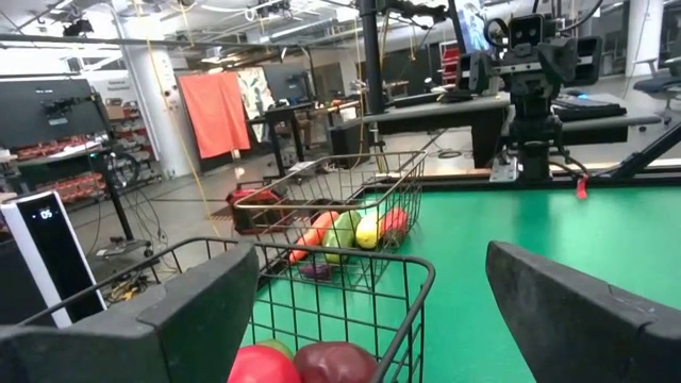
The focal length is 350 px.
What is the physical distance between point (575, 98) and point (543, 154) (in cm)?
59.2

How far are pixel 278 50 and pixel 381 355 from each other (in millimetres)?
5717

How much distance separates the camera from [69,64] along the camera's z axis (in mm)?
4843

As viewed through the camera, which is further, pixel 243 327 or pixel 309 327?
pixel 309 327

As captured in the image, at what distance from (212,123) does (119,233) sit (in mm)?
2483

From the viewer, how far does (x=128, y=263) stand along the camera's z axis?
2.755 metres

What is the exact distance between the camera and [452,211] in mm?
634

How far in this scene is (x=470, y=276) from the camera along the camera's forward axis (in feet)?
1.421

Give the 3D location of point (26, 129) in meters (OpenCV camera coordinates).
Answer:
(-2.156, -0.446, 2.318)

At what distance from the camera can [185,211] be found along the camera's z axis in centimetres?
377.4

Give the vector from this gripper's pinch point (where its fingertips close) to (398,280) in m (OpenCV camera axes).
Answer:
(0.062, 0.093, 0.342)

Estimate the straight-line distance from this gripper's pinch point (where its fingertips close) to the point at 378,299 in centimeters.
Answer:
33.1

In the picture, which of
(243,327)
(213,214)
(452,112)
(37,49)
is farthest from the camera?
(37,49)

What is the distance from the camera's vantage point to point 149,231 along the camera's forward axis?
3.237 meters

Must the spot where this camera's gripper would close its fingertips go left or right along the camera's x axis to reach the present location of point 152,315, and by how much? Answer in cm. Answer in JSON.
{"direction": "left", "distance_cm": 4.4}

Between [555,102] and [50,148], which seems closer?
[555,102]

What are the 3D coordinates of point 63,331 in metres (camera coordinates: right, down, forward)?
(-0.034, 0.017, 0.041)

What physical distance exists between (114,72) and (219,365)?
6331mm

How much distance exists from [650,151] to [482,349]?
51.9 centimetres

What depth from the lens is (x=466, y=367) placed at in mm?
300

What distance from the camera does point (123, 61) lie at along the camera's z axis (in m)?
5.097

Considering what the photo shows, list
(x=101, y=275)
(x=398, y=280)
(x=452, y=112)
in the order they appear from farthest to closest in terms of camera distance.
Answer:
1. (x=101, y=275)
2. (x=452, y=112)
3. (x=398, y=280)

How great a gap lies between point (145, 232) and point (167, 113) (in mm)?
2743

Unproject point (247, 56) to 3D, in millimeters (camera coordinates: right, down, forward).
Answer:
(-1550, -2224, 5537)

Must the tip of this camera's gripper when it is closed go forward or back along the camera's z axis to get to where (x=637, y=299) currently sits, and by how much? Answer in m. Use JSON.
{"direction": "back", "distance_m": 0.042}

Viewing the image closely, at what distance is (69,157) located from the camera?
243.5cm
